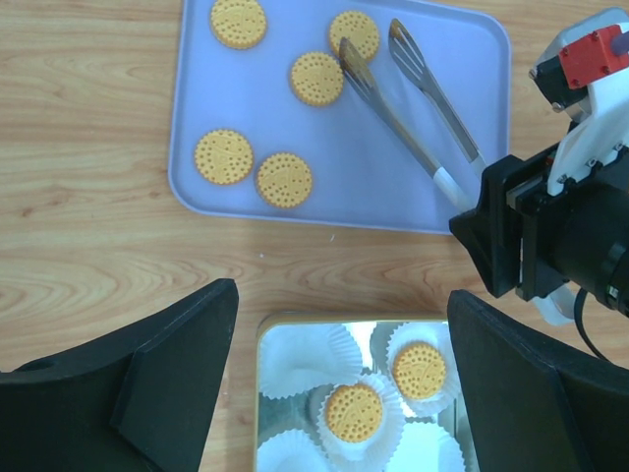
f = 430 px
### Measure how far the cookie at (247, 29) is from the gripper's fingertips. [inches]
12.2 inches.

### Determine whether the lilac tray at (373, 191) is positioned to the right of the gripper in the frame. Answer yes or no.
Yes.

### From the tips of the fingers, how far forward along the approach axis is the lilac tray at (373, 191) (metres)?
0.204 metres.

